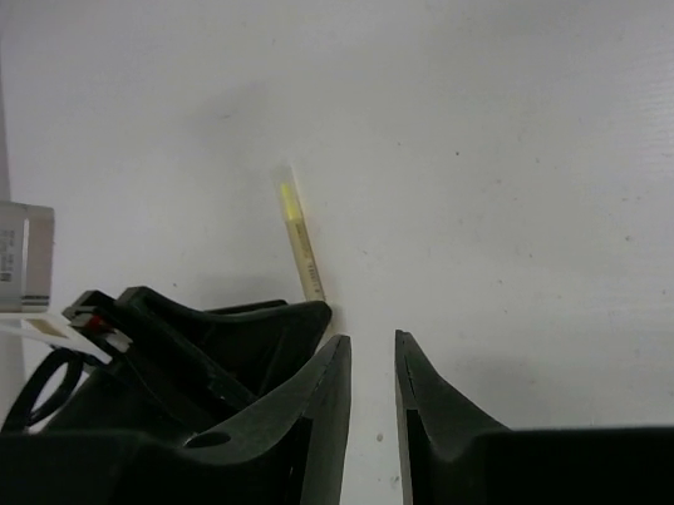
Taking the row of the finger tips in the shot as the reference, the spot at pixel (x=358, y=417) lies below it.
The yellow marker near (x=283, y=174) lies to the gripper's left.
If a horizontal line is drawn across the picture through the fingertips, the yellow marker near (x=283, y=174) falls above it.
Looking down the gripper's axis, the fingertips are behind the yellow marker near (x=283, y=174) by 18.8 cm.
